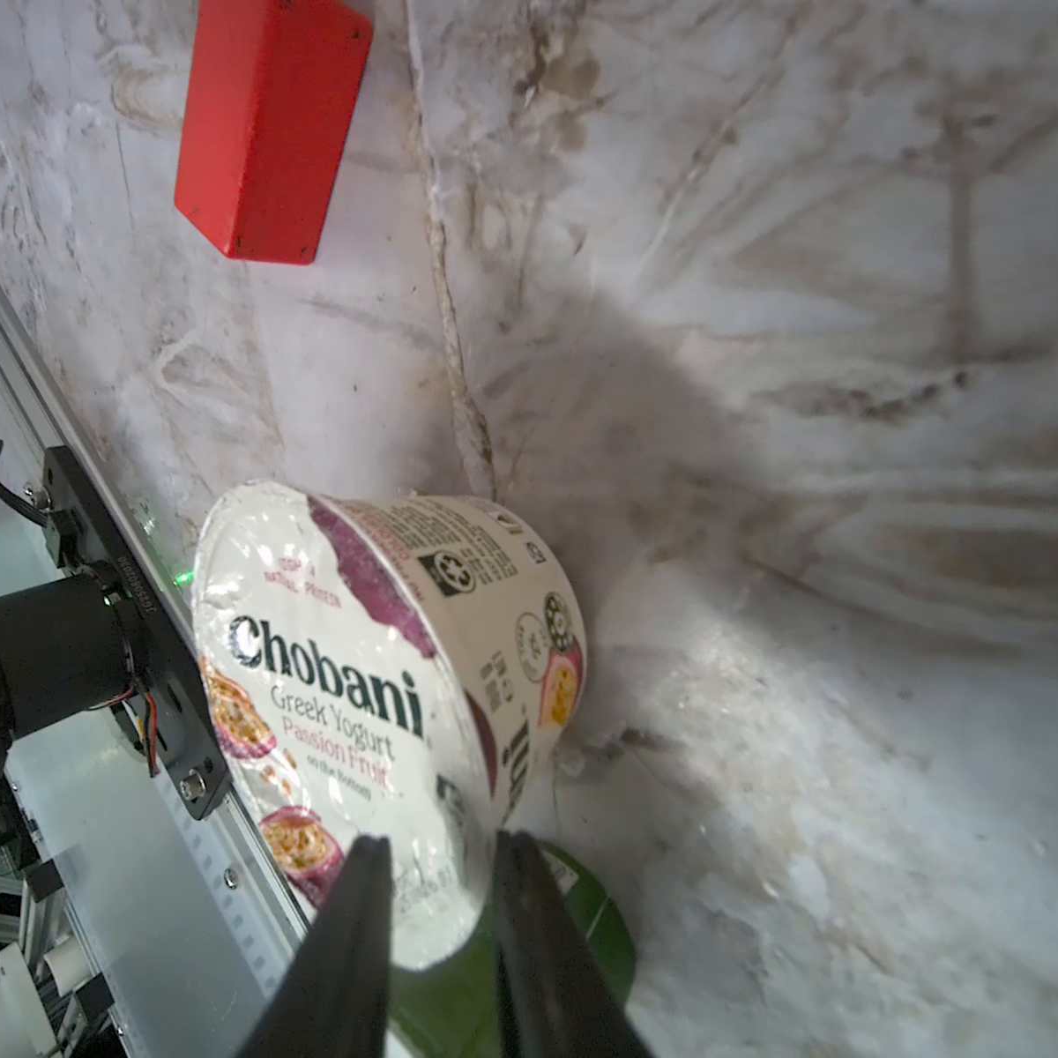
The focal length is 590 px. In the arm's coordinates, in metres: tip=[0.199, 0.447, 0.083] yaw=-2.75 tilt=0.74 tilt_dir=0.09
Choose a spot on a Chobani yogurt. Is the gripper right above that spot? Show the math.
Chobani yogurt: pixel (389, 629)
Spot straight below the gripper: (446, 866)
Gap right in the image ≈ -0.013 m
Gap up in the image ≈ 0.034 m
Image right, in the arm's axes = (cos(yaw), sin(yaw)) = (cos(-2.75), sin(-2.75)) = (-0.924, -0.382)
Image up, in the arm's axes = (-sin(yaw), cos(yaw)) = (0.382, -0.924)
Move = gap right × image right + gap up × image up = -0.013 × (-0.924, -0.382) + 0.034 × (0.382, -0.924) = (0.025, -0.026) m
Target = tip + move = (0.199, 0.447) + (0.025, -0.026) = (0.224, 0.421) m
Distance to move = √(0.025² + (-0.026)²) = 0.036 m
Lined up (within 0.02 m)? 0.036 ≥ 0.02, so no
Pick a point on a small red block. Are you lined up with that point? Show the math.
Small red block: pixel (277, 53)
Spot straight below the gripper: (446, 866)
Gap right in the image ≈ -0.078 m
Gap up in the image ≈ 0.135 m
Image right, in the arm's axes = (cos(yaw), sin(yaw)) = (cos(-2.75), sin(-2.75)) = (-0.924, -0.382)
Image up, in the arm's axes = (-sin(yaw), cos(yaw)) = (0.382, -0.924)
Move = gap right × image right + gap up × image up = -0.078 × (-0.924, -0.382) + 0.135 × (0.382, -0.924) = (0.124, -0.095) m
Target = tip + move = (0.199, 0.447) + (0.124, -0.095) = (0.323, 0.352) m
Distance to move = √(0.124² + (-0.095)²) = 0.156 m
Lined up (within 0.02 m)? 0.156 ≥ 0.02, so no
